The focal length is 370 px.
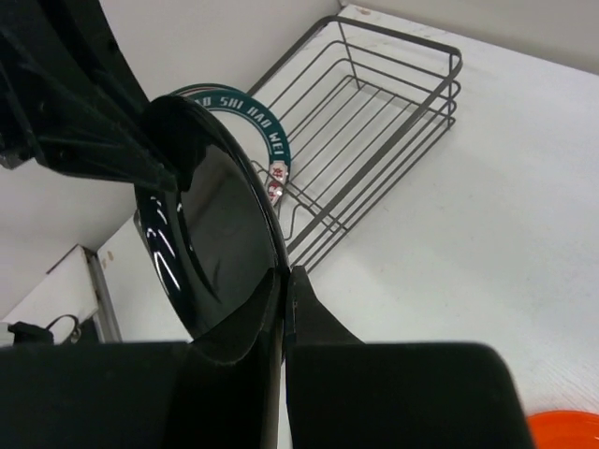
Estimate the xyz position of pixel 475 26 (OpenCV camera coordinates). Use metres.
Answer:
(0.246, -0.282, 0.515)

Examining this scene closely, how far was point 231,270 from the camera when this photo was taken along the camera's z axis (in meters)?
0.190

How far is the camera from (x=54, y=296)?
71.6 cm

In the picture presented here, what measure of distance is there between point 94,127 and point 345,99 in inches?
17.88

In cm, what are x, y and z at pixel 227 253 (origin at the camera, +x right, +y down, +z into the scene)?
(-3.8, 1.3, 19.0)

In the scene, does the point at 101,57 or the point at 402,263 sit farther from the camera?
the point at 402,263

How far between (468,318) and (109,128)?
1.137 ft

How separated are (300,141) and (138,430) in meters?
0.583

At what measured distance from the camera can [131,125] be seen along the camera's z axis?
0.652 ft

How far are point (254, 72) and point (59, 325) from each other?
60.5cm

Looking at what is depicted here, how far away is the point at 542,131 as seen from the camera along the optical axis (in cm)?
41.5

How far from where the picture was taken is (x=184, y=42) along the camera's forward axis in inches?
25.37

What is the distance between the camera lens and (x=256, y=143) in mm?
510

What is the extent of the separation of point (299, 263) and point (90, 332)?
1.308 ft

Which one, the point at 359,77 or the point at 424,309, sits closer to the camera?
the point at 424,309

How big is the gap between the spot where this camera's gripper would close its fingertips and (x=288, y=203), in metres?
0.398

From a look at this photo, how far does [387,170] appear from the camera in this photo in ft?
1.605

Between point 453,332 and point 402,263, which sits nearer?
point 453,332

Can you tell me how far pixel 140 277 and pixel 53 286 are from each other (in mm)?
250

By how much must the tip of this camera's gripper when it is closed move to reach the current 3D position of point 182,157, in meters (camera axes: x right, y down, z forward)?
(-0.057, -0.056, 0.046)

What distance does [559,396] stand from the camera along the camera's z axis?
1.000ft

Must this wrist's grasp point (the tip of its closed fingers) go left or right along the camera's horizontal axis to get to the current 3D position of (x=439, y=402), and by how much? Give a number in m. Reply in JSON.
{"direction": "right", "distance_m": 0.017}

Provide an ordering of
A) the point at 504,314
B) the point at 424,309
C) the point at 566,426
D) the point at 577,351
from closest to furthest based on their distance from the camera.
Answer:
the point at 566,426, the point at 577,351, the point at 504,314, the point at 424,309

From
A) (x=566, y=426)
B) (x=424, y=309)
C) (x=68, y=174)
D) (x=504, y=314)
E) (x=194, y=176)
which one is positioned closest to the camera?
(x=194, y=176)

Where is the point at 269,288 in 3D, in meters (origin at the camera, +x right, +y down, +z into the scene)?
(-0.010, 0.019, 0.115)

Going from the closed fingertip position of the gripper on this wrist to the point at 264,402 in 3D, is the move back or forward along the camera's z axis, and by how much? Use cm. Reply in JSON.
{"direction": "back", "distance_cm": 9.1}

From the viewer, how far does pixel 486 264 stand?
37.8 centimetres
